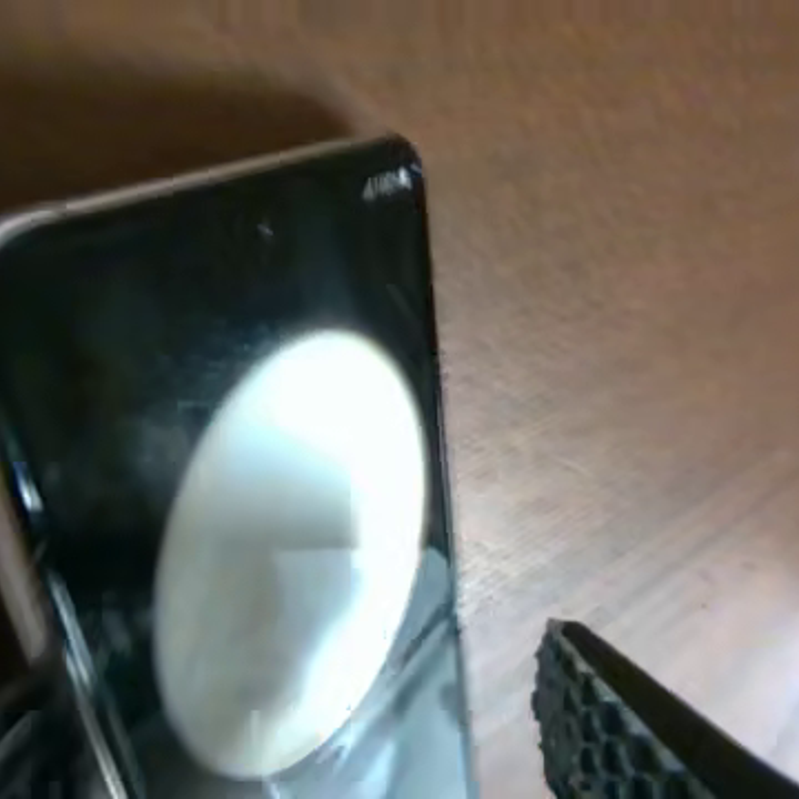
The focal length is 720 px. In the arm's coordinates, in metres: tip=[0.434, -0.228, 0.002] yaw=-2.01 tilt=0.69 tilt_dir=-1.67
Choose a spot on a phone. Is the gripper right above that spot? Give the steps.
Phone: pixel (100, 314)
Going straight down, the gripper lands at: (336, 648)
Gap right in the image: about -0.030 m
Gap up in the image: about 0.047 m
Image right, in the arm's axes = (cos(yaw), sin(yaw)) = (cos(-2.01), sin(-2.01)) = (-0.425, -0.905)
Image up, in the arm's axes = (-sin(yaw), cos(yaw)) = (0.905, -0.425)
Move = gap right * image right + gap up * image up = -0.030 * (-0.425, -0.905) + 0.047 * (0.905, -0.425) = (0.055, 0.007) m
Goal = tip + move = (0.434, -0.228) + (0.055, 0.007) = (0.489, -0.221) m
Length of the move = sqrt(0.055^2 + 0.007^2) = 0.055 m
Lined up (within 0.02 m)? 0.055 >= 0.02, so no
